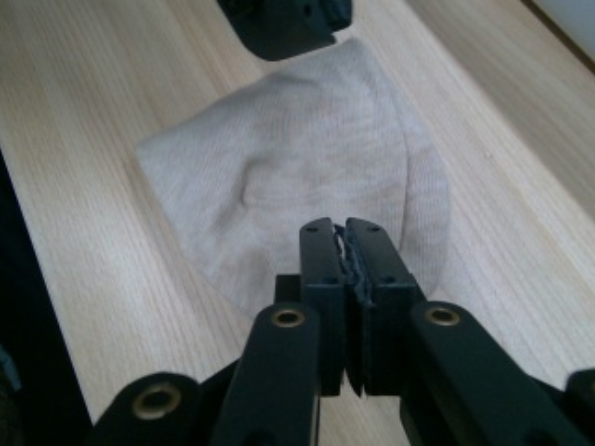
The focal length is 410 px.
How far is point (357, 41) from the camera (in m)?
0.166
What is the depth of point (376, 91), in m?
0.152
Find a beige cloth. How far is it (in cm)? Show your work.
Location: (309, 149)
Edge pixels: (193, 262), (433, 143)
Size in pixels = sqrt((433 - 193)**2 + (262 - 143)**2) = 268 px
Actual size ~ 9.6 cm
Distance = focal length * actual size / size in pixels = 410 * 9.6 / 268 = 14.7 cm
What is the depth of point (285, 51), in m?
0.107
